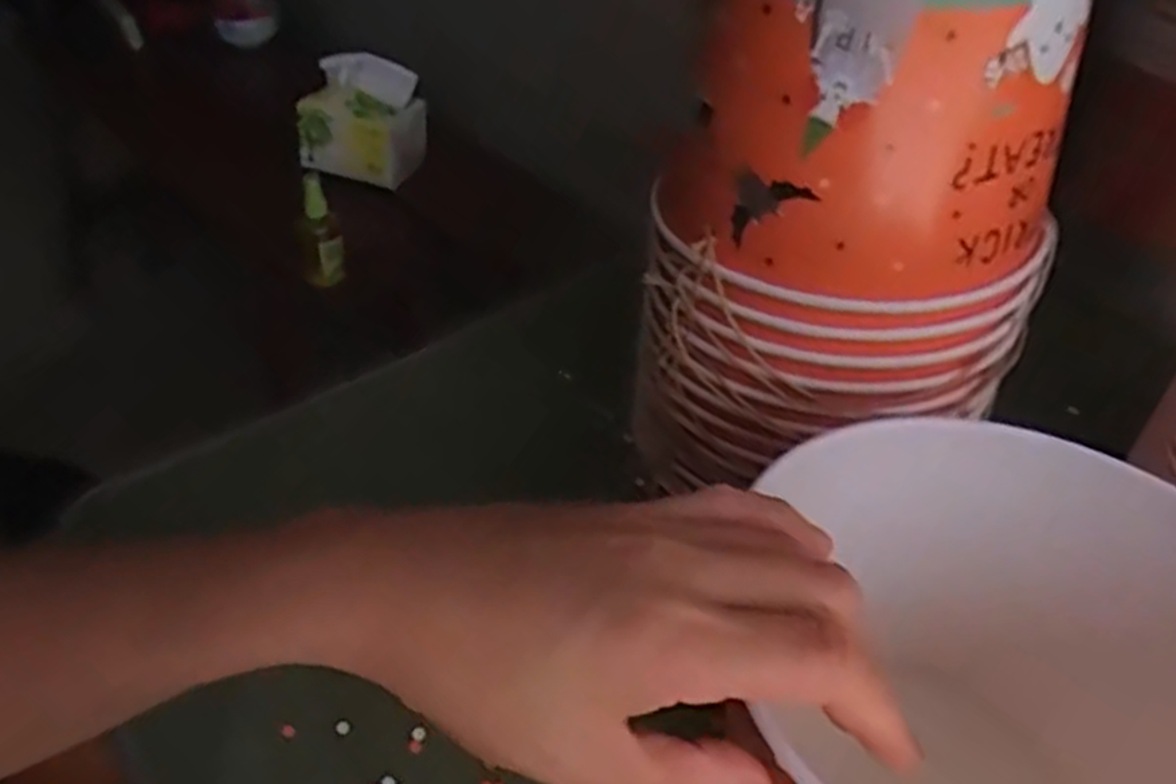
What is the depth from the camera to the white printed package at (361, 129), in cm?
112.8
